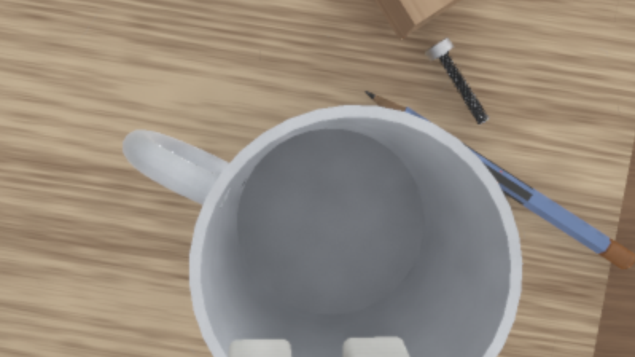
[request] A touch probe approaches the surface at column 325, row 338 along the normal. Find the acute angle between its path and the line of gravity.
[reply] 90°
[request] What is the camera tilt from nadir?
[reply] 4°
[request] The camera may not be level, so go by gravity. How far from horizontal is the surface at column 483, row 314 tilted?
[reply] 90°
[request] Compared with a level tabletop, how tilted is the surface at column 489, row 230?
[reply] 90°
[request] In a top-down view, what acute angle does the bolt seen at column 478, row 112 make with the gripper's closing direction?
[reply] 57°
